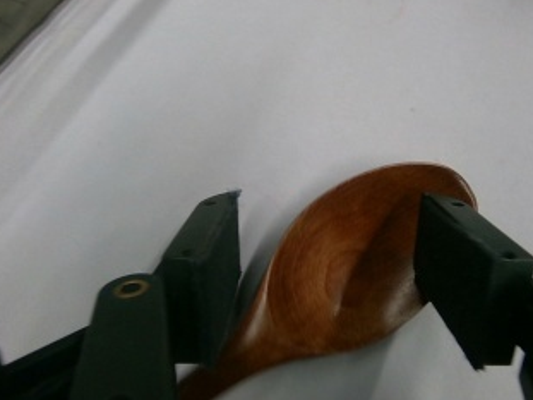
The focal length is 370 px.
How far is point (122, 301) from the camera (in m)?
0.061
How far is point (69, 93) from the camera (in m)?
0.130
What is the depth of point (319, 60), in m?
0.147
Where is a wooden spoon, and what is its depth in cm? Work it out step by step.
Pixel: (338, 296)
Edges: (275, 256), (384, 333)
Size in pixels = √((384 - 275)² + (333 - 256)²) = 133 px
Physical size ≈ 3.3 cm
Distance = focal length × physical size / size in pixels = 370 × 3.3 / 133 = 9.2 cm
